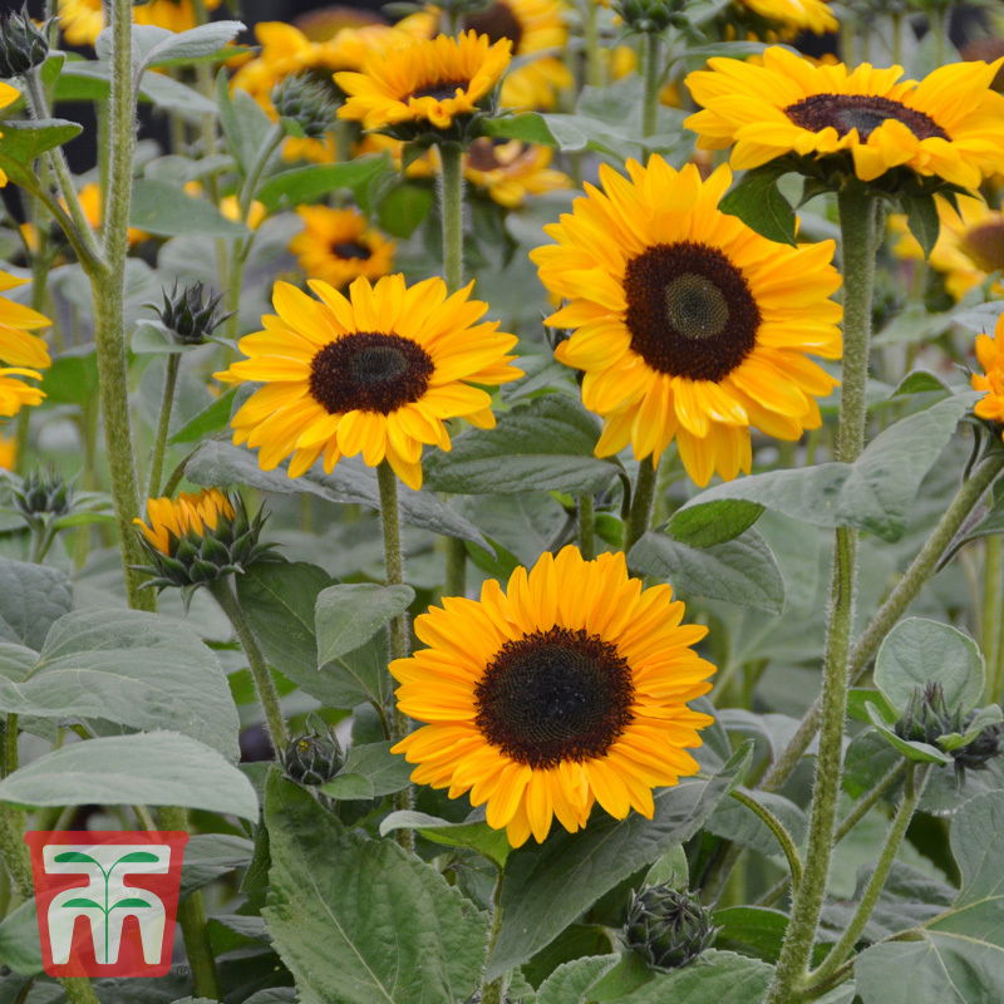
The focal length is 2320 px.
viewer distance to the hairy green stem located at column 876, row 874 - 106.2 cm.
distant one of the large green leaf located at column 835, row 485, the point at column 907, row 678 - The point at column 907, row 678.
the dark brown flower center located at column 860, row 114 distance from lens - 104.7 cm.
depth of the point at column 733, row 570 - 115.5 cm.
